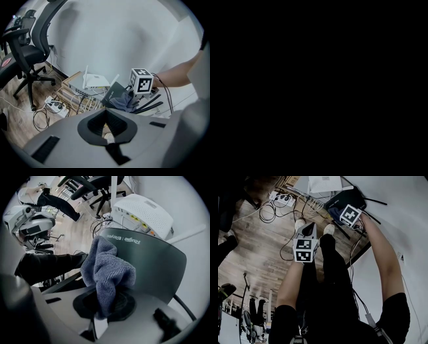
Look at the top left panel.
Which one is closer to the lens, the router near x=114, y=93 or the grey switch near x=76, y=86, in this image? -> grey switch
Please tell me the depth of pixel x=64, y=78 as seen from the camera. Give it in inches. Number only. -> 24.8
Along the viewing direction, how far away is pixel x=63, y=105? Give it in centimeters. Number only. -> 32.0
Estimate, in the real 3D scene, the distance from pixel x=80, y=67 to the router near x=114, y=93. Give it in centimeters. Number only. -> 43.0
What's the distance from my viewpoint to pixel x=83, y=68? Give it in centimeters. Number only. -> 47.5
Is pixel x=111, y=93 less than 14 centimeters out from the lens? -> No.
